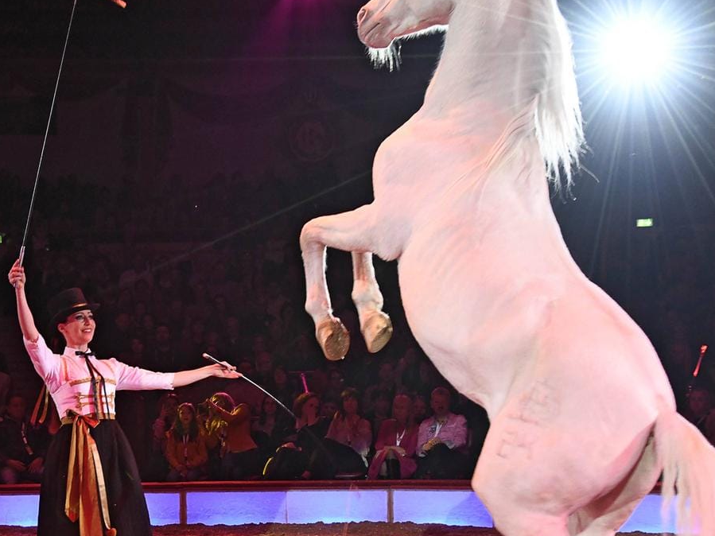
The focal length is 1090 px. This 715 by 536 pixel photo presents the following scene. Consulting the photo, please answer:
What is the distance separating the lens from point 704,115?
44.7 feet

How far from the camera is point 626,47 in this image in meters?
13.1

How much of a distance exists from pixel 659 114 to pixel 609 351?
11212mm

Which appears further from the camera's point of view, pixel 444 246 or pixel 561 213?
pixel 561 213

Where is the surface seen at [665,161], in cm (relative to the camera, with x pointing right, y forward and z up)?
(369, 1355, 128)

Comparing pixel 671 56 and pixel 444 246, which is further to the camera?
pixel 671 56

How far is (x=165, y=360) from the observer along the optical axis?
1177 cm

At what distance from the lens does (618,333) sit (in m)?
3.09

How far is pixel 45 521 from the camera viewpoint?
16.7ft

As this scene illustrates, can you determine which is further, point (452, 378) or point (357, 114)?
point (357, 114)

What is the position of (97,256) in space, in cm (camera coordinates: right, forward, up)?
(-321, 1327, 14)

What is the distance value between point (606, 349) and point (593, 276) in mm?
9837

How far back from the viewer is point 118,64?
16699mm

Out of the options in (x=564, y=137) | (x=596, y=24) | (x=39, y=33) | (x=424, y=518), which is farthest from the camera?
(x=39, y=33)

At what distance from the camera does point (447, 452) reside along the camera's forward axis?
9.65m

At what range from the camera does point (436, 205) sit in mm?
3353

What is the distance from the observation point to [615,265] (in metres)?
12.7

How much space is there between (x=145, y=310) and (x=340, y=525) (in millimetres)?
4034

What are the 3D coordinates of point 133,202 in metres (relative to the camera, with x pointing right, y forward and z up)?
(-3.11, 14.98, 0.91)

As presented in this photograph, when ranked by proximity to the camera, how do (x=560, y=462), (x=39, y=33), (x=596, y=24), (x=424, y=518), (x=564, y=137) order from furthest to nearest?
1. (x=39, y=33)
2. (x=596, y=24)
3. (x=424, y=518)
4. (x=564, y=137)
5. (x=560, y=462)

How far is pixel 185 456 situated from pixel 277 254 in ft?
13.7

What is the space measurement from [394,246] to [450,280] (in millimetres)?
292

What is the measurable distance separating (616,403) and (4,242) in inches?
472
